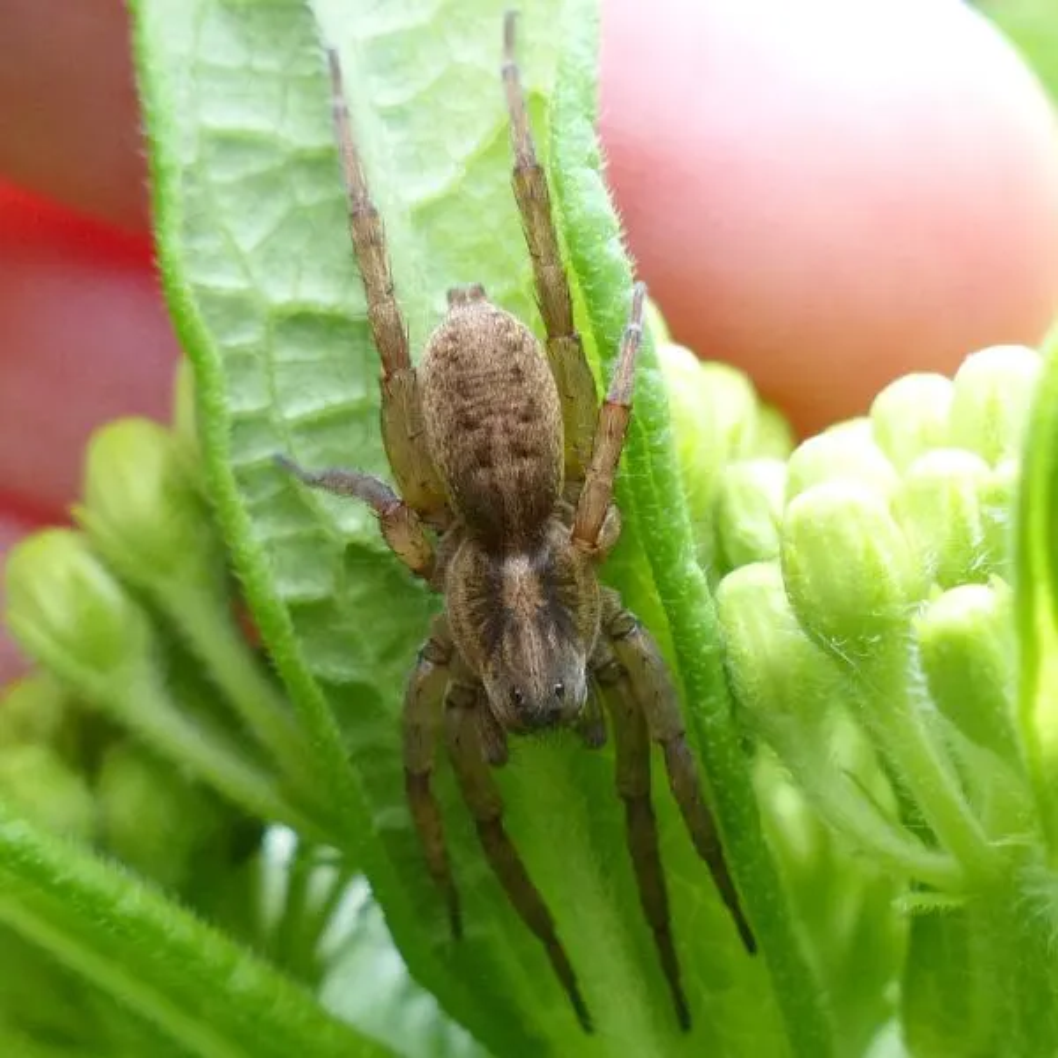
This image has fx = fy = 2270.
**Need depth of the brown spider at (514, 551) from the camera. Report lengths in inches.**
2.5 inches, roughly.

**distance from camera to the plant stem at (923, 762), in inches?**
1.9 inches, roughly.

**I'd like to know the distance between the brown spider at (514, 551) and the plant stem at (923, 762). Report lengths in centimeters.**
About 1.9 centimeters, straight-line.

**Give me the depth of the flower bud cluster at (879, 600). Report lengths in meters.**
The depth is 0.048 meters.

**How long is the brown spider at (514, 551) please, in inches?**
1.1 inches, roughly.

